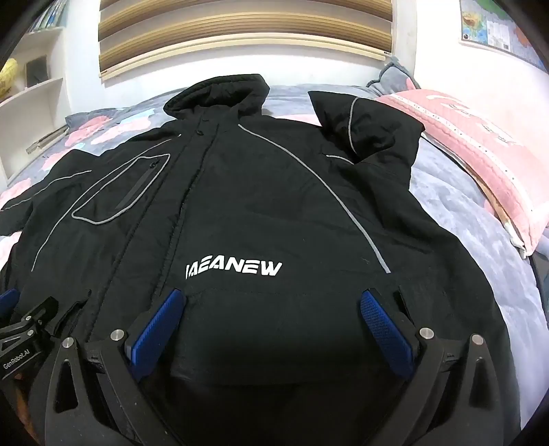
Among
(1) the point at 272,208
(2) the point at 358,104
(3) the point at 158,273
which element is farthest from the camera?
(2) the point at 358,104

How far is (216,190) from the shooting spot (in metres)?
0.212

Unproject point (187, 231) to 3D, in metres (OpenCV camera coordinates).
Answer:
(-0.074, 0.001, 0.169)

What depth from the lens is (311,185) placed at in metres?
0.219

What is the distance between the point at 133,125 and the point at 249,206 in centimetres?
67.4

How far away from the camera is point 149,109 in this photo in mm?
657

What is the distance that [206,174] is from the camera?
23.7cm

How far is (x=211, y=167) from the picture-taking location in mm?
249

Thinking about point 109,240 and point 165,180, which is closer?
point 109,240

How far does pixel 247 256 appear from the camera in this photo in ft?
0.475

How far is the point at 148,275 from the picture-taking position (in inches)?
5.27

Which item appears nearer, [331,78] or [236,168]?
[236,168]

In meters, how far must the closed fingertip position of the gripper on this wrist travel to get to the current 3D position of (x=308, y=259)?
0.031

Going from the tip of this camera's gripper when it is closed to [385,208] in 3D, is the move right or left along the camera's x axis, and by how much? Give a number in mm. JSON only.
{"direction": "right", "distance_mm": 98}

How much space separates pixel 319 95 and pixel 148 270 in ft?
1.137

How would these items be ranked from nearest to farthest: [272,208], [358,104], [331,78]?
[272,208], [358,104], [331,78]

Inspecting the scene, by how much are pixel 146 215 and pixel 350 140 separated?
0.261m

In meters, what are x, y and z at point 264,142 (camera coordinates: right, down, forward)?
(-0.017, -0.134, 0.305)

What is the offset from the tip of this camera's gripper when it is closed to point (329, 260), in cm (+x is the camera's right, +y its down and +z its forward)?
(3.7, -1.5, 1.5)

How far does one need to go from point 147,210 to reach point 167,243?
5.7 cm

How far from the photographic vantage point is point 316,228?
0.166 metres

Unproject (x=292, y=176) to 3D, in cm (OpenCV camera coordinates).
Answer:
(2.0, -6.0, 23.5)

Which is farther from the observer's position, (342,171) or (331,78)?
(331,78)

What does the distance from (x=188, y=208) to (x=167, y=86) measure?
954mm

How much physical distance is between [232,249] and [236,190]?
8.3 cm

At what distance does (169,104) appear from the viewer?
0.446 m

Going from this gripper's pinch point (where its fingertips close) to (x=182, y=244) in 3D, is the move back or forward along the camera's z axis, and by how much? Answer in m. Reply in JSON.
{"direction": "forward", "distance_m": 0.029}
